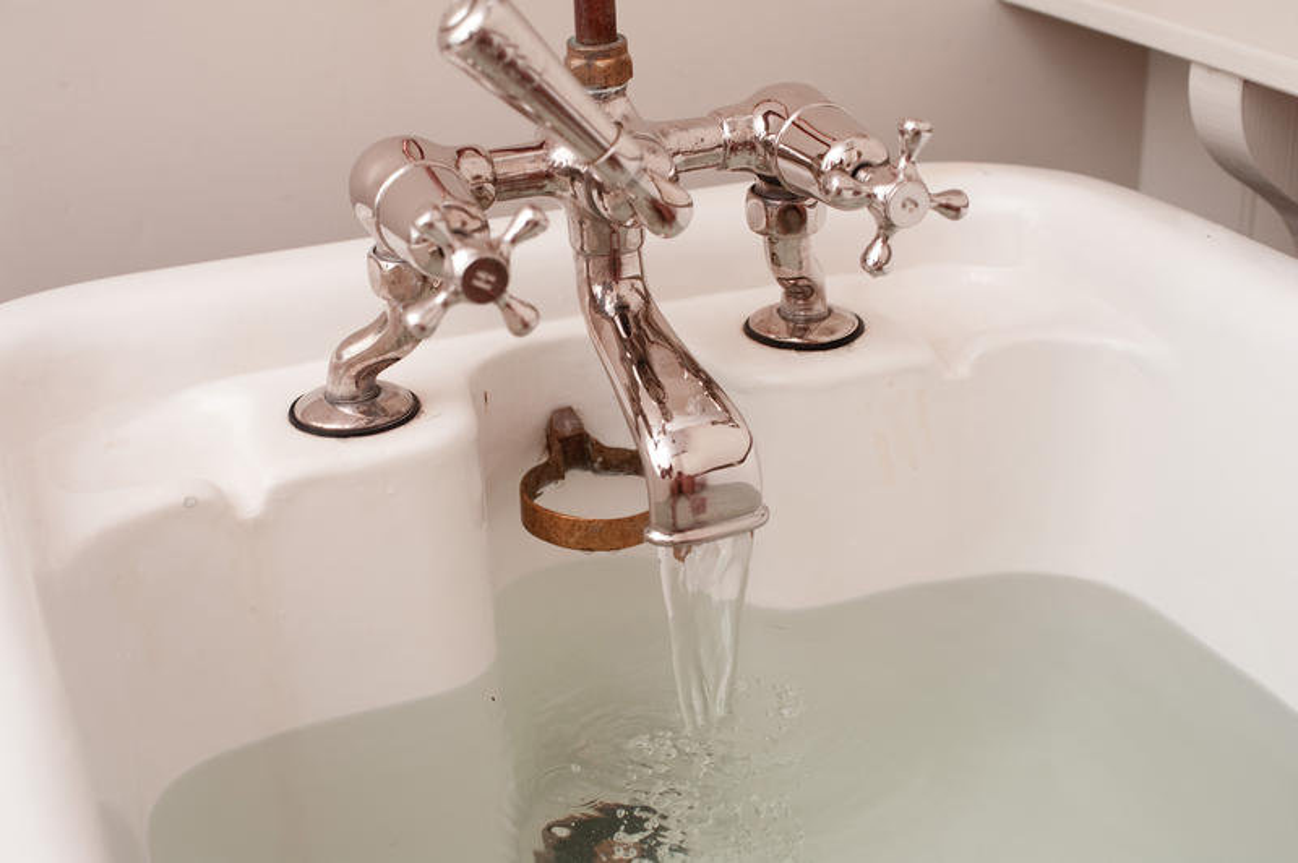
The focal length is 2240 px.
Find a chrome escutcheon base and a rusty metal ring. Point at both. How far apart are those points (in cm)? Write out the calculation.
Chrome escutcheon base: at (354, 412), depth ≈ 89.8 cm
Rusty metal ring: at (557, 467), depth ≈ 97.0 cm
Offset across the image ≈ 8.2 cm
Depth offset = 97.0 - 89.8 = 7.2 cm
Distance = √(offset across the image² + depth offset²) = √(8.2² + 7.2²) = 10.9 cm
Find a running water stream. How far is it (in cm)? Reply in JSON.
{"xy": [704, 623], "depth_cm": 87.3}
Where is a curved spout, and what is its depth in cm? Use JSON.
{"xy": [666, 399], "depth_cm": 83.0}
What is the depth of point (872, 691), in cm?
94.0
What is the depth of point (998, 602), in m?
0.974
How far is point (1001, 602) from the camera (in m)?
0.974
